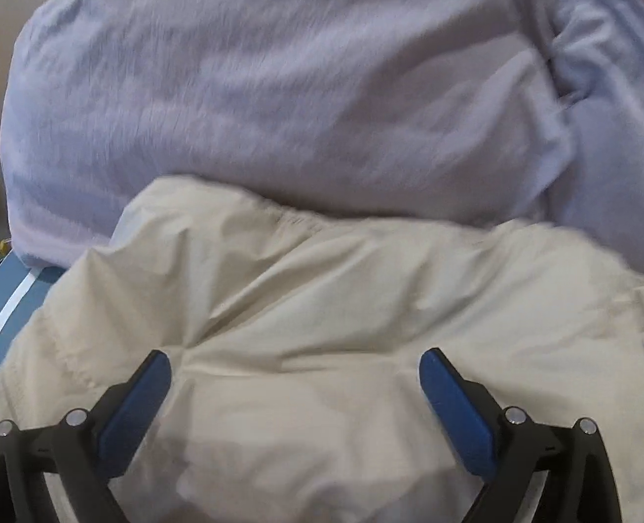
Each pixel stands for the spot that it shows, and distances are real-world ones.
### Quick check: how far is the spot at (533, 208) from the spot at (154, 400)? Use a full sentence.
The distance of the spot at (533, 208) from the spot at (154, 400) is about 285 mm.

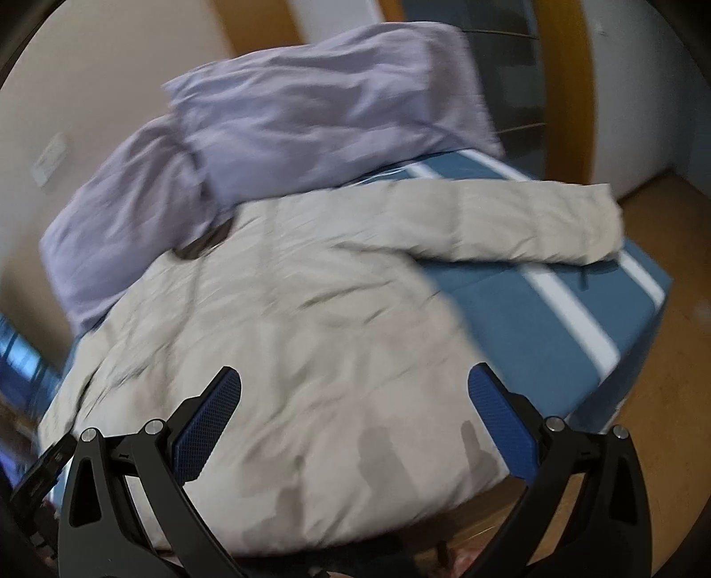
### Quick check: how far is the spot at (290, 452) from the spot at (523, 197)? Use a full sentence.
The distance of the spot at (290, 452) from the spot at (523, 197) is about 373 mm.

